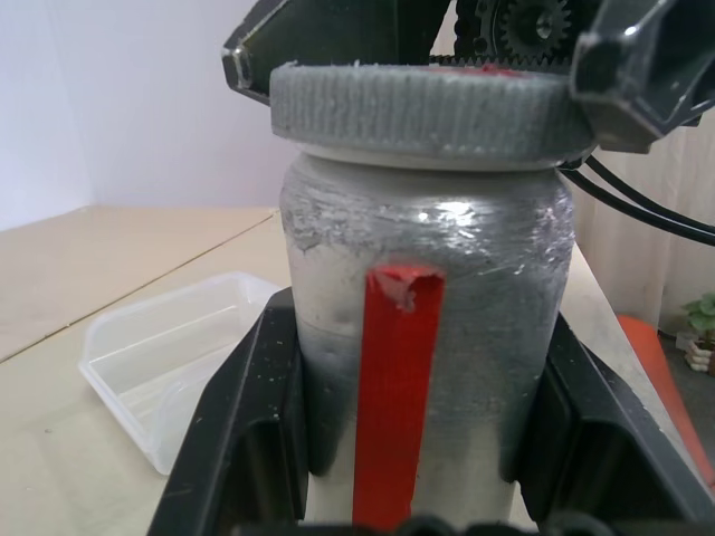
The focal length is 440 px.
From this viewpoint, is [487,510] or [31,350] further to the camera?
[31,350]

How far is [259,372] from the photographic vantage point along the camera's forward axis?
65mm

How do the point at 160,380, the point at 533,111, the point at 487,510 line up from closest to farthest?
the point at 533,111 < the point at 487,510 < the point at 160,380

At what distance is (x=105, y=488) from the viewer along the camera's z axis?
0.183m

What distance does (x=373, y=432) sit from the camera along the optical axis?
0.061 meters

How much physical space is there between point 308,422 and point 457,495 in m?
0.025

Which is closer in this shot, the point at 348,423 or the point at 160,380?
the point at 348,423

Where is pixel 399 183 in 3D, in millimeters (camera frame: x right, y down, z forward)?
(5, -10, 55)

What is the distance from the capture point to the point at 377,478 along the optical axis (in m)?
0.063

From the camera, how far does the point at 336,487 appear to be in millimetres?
72

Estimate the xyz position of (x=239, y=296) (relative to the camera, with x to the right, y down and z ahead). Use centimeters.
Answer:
(-7.5, 1.8, 28.0)

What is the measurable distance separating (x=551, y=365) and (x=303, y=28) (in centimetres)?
6.5

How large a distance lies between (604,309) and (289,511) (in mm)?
311

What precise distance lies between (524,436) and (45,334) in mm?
362

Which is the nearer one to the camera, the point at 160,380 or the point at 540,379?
the point at 540,379

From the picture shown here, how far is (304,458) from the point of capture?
7.0 centimetres

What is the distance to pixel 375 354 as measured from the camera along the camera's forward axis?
57mm

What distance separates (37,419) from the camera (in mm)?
227

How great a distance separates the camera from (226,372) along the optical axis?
0.066 meters

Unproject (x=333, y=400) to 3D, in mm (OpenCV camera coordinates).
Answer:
(-4, 20, 65)

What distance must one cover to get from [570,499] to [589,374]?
0.72 inches

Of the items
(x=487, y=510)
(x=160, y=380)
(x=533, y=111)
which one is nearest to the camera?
(x=533, y=111)

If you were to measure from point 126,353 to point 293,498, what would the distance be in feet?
0.718
